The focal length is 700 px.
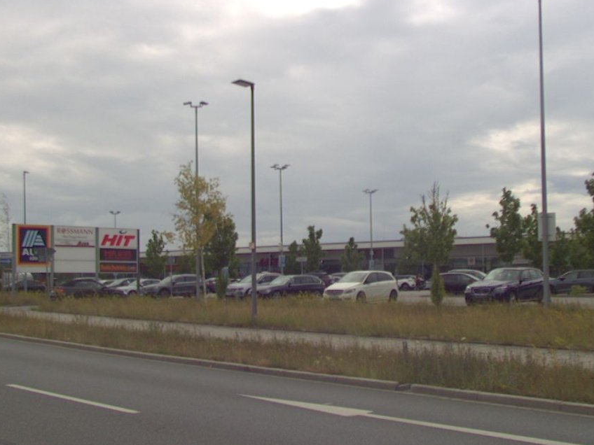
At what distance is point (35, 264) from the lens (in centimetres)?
4055

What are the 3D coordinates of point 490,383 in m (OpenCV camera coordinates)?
(2.60, 2.11, 9.38)

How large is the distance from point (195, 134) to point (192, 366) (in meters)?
26.2

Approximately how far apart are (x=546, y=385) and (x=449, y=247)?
16354 mm

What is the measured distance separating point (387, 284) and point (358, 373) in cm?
2261

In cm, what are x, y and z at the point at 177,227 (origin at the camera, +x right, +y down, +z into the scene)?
(-436, 17, 2536)

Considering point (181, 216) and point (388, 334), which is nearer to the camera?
point (388, 334)

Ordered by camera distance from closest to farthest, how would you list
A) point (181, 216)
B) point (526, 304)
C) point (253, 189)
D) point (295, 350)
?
point (295, 350), point (253, 189), point (526, 304), point (181, 216)

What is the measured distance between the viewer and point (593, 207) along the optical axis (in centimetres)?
2173

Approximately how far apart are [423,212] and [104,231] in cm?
2433

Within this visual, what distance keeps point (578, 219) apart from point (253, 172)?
32.8 feet

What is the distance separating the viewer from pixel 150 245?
69.5 meters

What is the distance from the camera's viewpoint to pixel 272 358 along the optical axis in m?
12.7

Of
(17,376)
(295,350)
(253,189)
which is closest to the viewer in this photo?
(17,376)

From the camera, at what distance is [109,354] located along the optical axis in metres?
14.6

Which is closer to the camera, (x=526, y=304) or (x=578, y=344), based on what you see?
(x=578, y=344)

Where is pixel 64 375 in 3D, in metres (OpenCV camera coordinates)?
(-3.69, 2.35, 10.84)

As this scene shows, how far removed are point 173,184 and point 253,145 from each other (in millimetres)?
5577

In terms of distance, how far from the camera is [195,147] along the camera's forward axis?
37482 mm

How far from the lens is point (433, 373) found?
10584mm

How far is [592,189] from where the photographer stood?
21213 millimetres

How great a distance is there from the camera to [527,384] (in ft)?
31.2

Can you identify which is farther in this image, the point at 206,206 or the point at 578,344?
the point at 206,206
